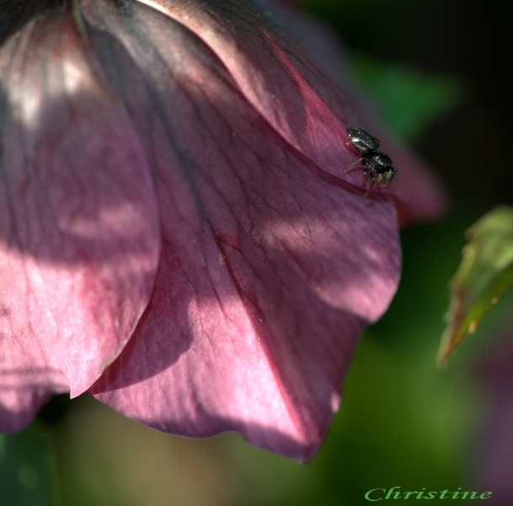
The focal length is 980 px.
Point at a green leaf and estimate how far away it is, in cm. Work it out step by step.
Pixel: (408, 94)
Edge pixels: (354, 69), (451, 110)
Size in pixels = √((451 − 354)² + (110 − 69)²) = 105 px
Physical size ≈ 1.1 cm
Depth = focal length × physical size ÷ size in pixels = 980 × 1.1 ÷ 105 = 10.3 cm
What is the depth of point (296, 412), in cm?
6.2
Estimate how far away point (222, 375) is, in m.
0.06
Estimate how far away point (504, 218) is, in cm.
7.1
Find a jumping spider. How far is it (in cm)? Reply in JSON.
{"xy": [371, 158], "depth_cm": 6.1}
